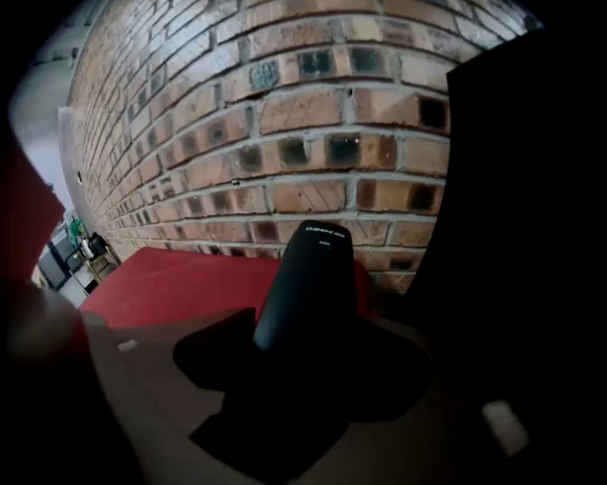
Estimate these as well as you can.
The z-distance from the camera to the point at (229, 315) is 8.7 cm.
